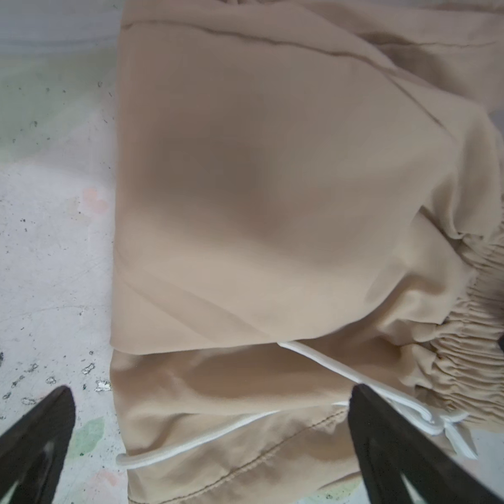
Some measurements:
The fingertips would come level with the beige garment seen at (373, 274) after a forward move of 5.7 centimeters.
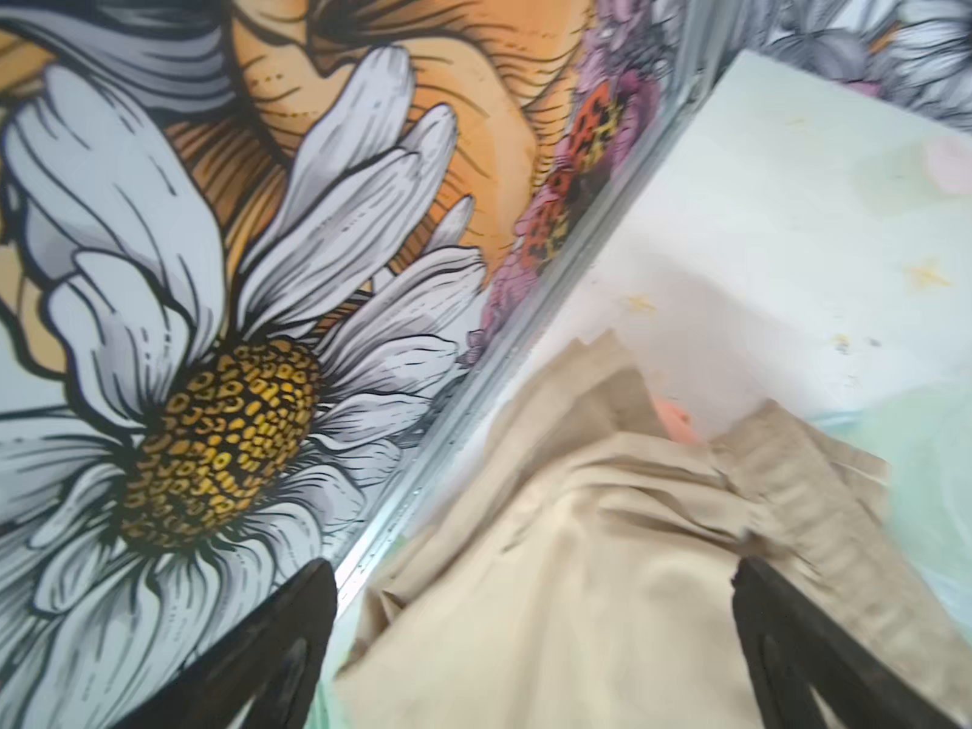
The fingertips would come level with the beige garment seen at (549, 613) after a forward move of 5.9 centimeters.
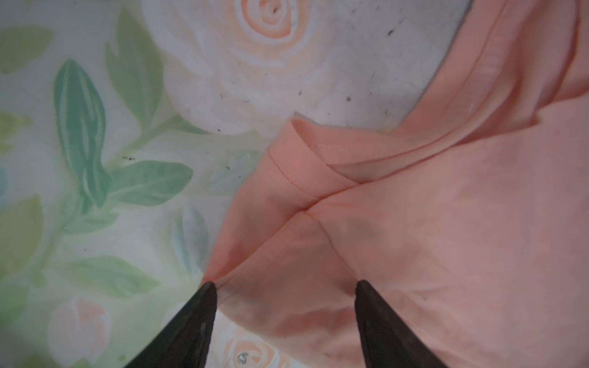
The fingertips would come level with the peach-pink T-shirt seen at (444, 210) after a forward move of 2.4 centimeters.
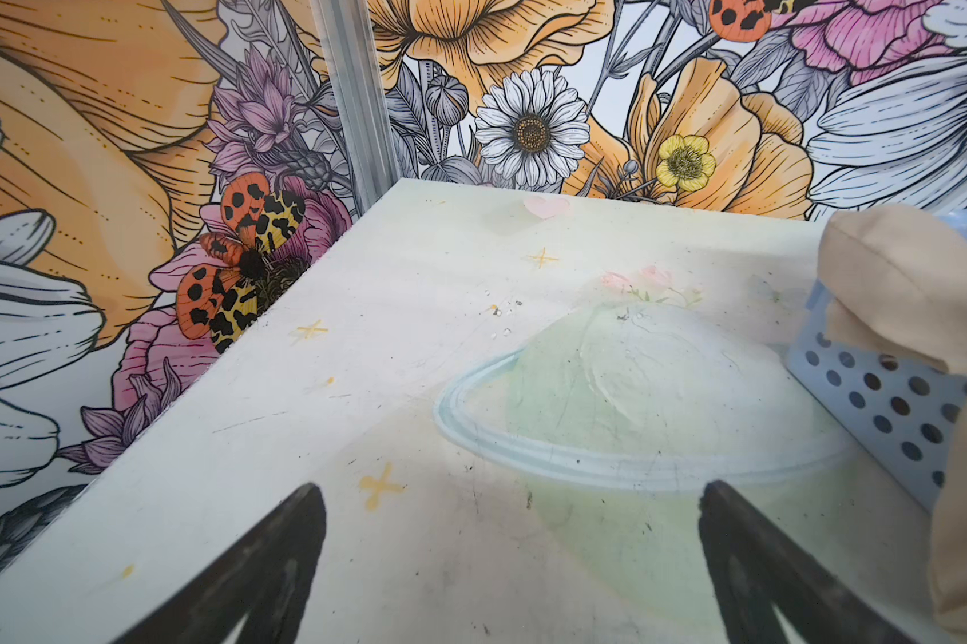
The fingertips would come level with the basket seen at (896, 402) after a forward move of 8.6 centimeters.
